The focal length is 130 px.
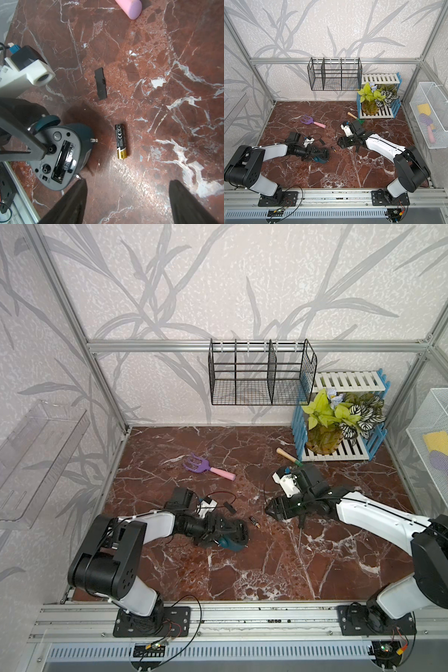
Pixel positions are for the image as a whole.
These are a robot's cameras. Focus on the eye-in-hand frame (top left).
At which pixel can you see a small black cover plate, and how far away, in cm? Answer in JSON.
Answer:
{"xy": [101, 83], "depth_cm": 23.5}

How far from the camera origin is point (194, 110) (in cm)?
15.0

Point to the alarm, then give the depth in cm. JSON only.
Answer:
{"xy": [62, 154], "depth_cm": 18.3}

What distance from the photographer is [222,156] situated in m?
0.130

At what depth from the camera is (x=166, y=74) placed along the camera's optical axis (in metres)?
0.173

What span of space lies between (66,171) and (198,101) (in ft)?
0.639

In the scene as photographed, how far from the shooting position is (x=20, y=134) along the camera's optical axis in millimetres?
170

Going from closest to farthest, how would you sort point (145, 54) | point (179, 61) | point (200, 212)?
point (200, 212) < point (179, 61) < point (145, 54)

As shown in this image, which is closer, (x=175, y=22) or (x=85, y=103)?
(x=175, y=22)

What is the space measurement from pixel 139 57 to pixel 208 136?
0.145 meters

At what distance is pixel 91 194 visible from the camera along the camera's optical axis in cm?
22.2

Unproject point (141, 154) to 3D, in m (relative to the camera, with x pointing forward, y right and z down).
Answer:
(0.181, 0.045, 0.059)

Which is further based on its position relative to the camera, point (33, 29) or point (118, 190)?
point (33, 29)

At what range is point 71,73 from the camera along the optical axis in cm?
28.0

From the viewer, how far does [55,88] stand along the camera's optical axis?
30.5cm

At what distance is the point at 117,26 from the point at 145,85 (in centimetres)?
12.1

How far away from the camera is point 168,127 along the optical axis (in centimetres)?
16.5

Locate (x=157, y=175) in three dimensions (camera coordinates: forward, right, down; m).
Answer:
(0.166, 0.064, 0.082)

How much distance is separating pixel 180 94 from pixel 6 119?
22.0 centimetres
